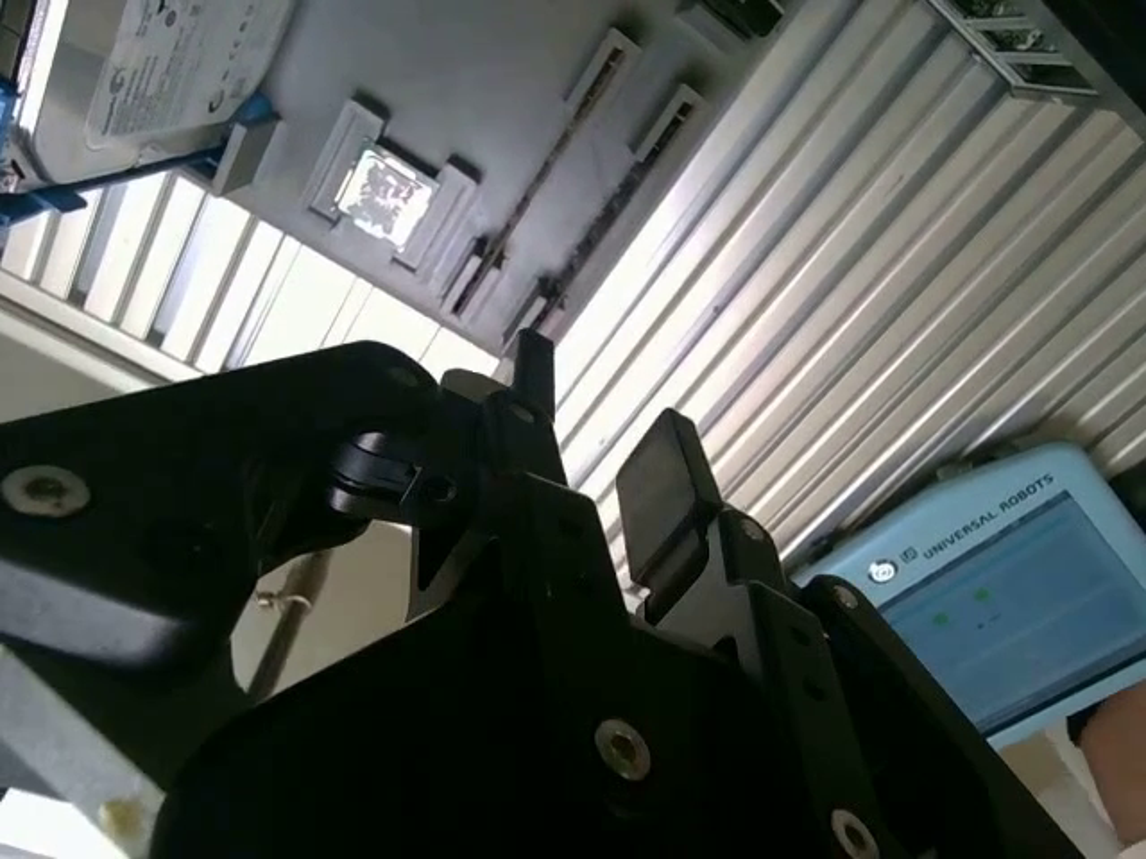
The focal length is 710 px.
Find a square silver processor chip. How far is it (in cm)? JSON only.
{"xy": [384, 195], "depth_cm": 31.8}
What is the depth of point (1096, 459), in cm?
41.7
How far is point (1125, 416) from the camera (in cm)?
40.6
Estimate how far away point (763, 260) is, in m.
0.356
